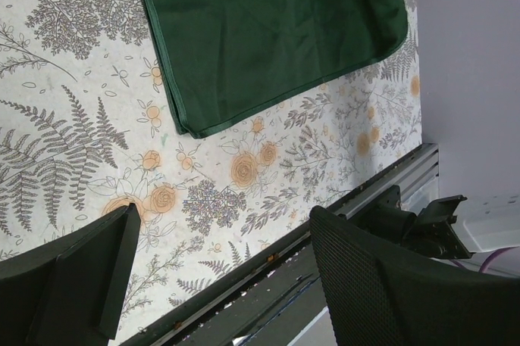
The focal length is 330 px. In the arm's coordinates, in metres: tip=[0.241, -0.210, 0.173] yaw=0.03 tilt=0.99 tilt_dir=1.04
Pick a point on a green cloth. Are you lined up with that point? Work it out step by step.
Green cloth: pixel (257, 39)
Going straight down, the gripper lands at: (102, 176)
Offset right in the image ~ 0.174 m
Offset up in the image ~ 0.144 m
Image right, in the arm's axes = (cos(yaw), sin(yaw)) = (cos(0.03), sin(0.03)) = (1.000, 0.030)
Image up, in the arm's axes = (-sin(yaw), cos(yaw)) = (-0.030, 1.000)
Move = offset right * image right + offset up * image up = 0.174 * (1.000, 0.030) + 0.144 * (-0.030, 1.000) = (0.170, 0.149) m
New position = tip + move = (0.241, -0.210) + (0.170, 0.149) = (0.411, -0.061) m
Length of the move = sqrt(0.170**2 + 0.149**2) = 0.226 m
Lined up (within 0.02 m)? 0.226 >= 0.02, so no
